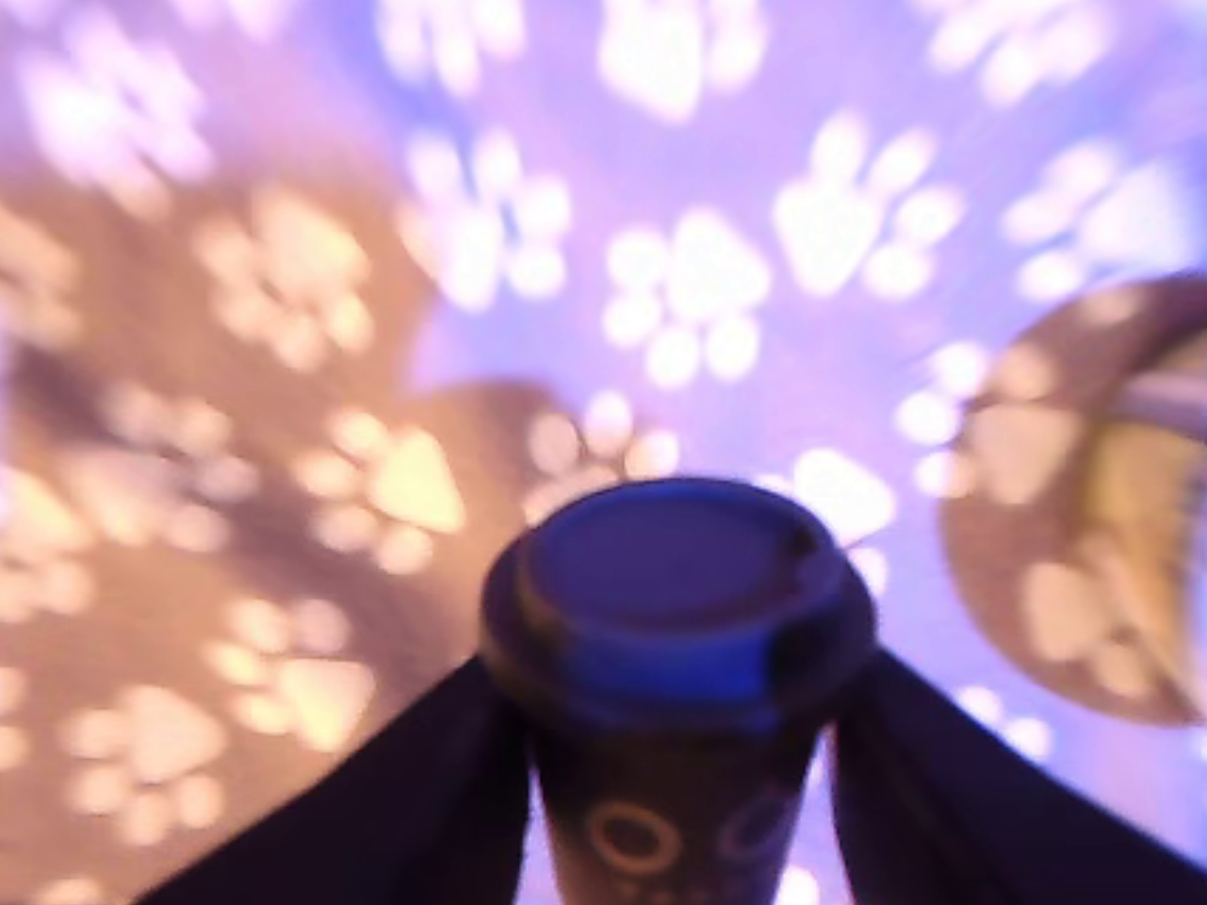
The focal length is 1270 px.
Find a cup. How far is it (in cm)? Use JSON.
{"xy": [679, 629], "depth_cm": 9.9}
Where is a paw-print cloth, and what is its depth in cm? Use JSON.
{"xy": [309, 134], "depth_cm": 24.8}
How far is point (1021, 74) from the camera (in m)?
0.237
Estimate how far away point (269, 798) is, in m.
0.263
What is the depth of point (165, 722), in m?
0.263
